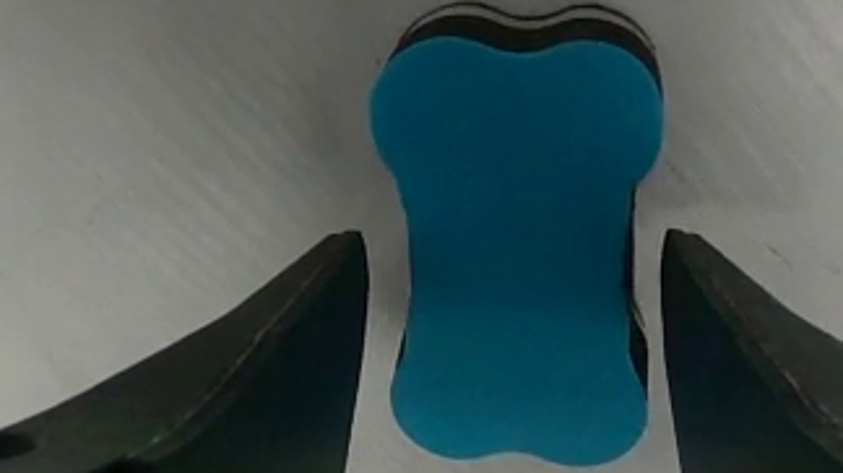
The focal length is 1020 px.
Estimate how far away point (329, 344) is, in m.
0.122
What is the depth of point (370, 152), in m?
0.163
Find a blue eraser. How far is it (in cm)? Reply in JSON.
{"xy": [519, 128], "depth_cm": 14.1}
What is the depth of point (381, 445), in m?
0.188
